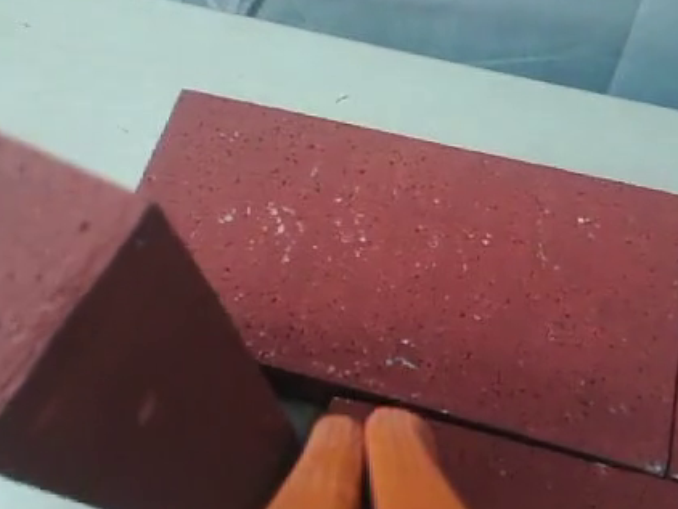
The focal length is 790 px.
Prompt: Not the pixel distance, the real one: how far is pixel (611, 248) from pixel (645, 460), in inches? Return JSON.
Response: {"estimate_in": 3.4}

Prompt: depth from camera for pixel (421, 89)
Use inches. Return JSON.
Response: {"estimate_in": 16.8}

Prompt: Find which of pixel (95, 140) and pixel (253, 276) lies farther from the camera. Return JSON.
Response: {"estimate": "pixel (95, 140)"}

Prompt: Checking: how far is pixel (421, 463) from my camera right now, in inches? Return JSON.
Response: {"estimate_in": 3.9}

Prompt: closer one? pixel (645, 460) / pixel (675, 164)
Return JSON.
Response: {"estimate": "pixel (645, 460)"}

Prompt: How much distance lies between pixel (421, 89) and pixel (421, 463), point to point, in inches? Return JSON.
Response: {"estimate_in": 13.8}

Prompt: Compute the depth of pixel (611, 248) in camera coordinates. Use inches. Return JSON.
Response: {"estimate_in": 12.8}

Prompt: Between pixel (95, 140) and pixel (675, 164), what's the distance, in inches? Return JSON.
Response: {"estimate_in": 11.8}

